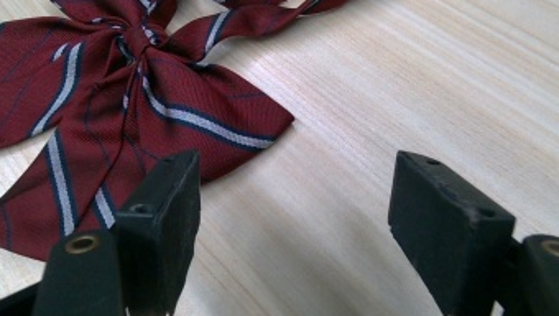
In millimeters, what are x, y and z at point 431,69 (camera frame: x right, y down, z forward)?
(61, -36, 147)

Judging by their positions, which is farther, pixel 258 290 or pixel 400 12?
pixel 400 12

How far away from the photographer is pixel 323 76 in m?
0.15

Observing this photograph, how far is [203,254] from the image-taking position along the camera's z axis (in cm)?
12.5

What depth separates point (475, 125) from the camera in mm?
138

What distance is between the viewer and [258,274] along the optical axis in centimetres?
12.3

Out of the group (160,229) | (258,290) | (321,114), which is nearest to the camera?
(160,229)

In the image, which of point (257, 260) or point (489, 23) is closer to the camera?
point (257, 260)

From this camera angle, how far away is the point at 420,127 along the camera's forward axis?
0.455 ft

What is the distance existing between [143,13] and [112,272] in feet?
0.41

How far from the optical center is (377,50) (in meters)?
0.15

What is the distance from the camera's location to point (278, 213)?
0.424 feet

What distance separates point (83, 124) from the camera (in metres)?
0.14

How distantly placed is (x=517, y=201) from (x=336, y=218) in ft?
0.20

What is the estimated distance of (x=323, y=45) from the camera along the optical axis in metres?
0.15

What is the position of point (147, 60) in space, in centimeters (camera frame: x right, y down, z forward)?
(-5.2, -3.8, 13.5)

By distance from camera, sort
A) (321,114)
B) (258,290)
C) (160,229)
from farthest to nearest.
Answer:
(321,114)
(258,290)
(160,229)

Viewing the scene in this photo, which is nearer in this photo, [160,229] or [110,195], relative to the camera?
[160,229]

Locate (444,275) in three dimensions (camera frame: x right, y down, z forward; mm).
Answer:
(34, 24, 76)

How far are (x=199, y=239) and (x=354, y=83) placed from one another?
8.6 cm

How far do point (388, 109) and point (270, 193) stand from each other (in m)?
0.06

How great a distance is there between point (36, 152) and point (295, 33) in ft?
0.39
